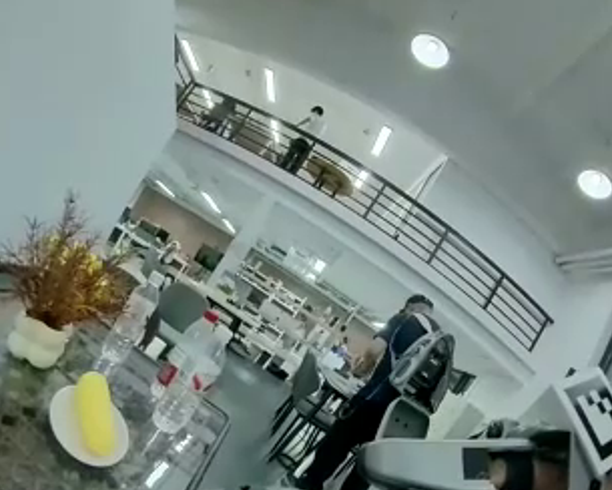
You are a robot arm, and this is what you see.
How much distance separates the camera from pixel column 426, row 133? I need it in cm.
It's roughly 516.4 centimetres from the lens.
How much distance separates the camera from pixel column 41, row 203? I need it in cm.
It's roughly 180.9 centimetres from the lens.
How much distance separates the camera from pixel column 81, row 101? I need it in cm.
It's roughly 181.0 centimetres from the lens.
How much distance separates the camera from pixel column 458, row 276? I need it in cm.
It's roughly 503.6 centimetres from the lens.
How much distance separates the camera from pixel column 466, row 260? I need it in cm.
It's roughly 516.6 centimetres from the lens.
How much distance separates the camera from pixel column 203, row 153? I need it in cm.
It's roughly 525.1 centimetres from the lens.
